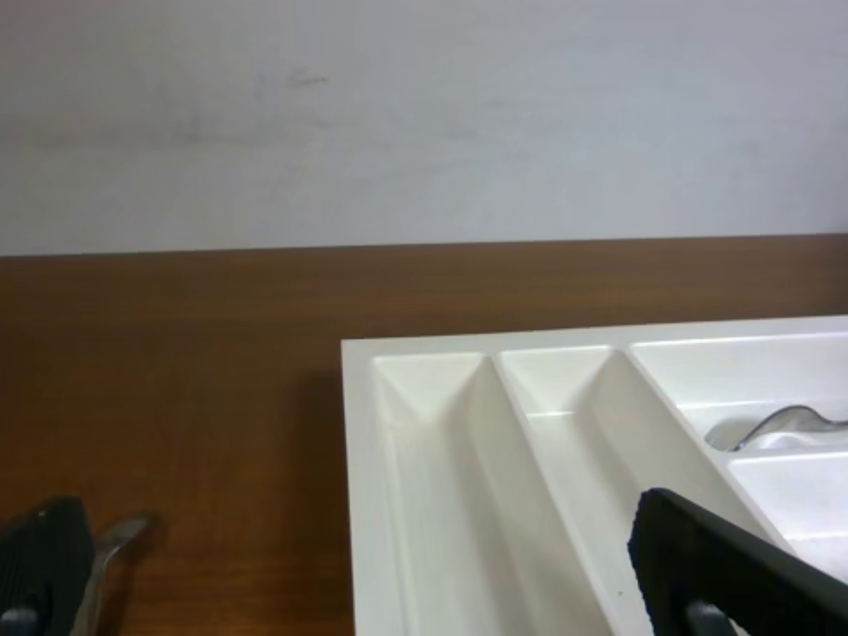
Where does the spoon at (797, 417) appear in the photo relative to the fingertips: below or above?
above
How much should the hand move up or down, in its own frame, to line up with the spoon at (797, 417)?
down 142 millimeters
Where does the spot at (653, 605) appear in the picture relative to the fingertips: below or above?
below
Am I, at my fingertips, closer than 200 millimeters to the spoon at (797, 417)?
nope
